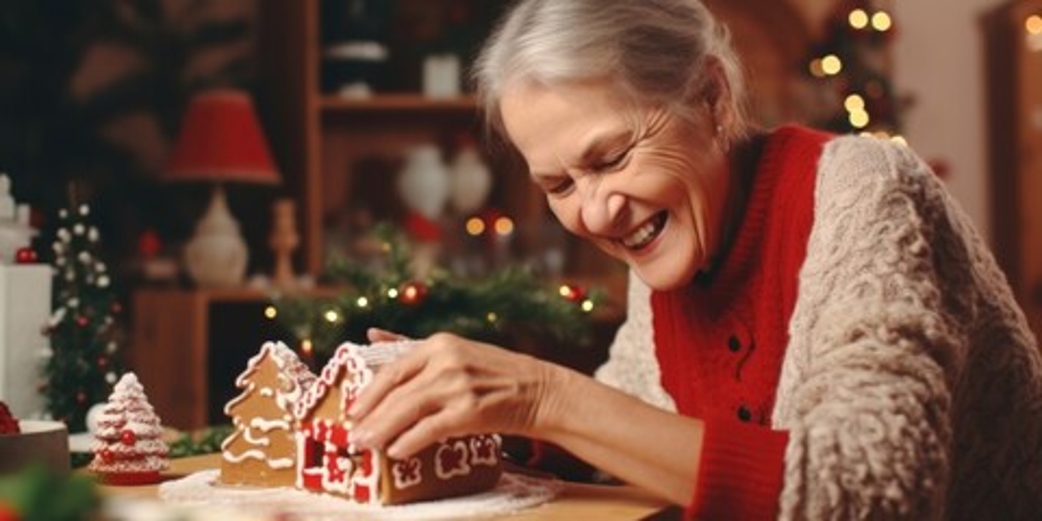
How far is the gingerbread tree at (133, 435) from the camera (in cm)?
126.7
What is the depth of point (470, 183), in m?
3.870
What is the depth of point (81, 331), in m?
1.810
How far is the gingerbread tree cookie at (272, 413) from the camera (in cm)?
123.5
